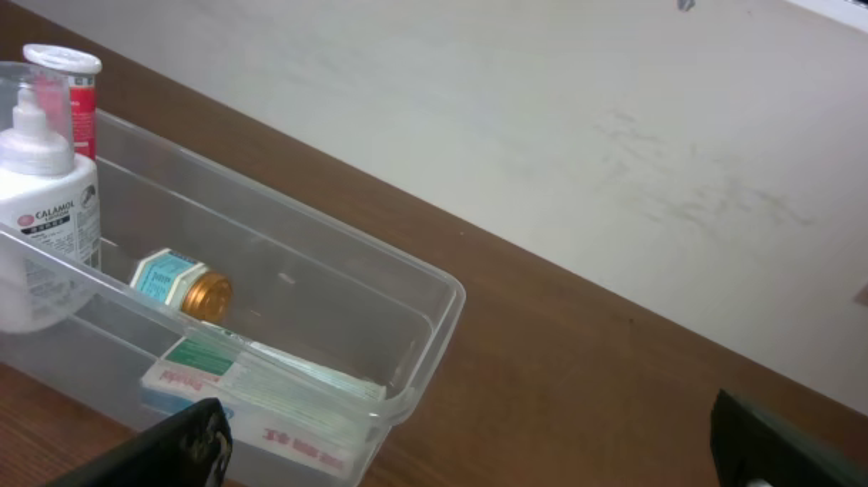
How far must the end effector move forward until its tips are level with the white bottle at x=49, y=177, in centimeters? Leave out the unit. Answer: 15.4
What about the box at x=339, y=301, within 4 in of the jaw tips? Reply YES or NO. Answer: NO
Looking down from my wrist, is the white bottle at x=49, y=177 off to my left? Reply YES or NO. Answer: YES
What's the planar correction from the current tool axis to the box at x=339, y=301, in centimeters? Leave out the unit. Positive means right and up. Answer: -7.8, -8.9
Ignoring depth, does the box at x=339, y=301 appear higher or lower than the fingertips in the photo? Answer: higher
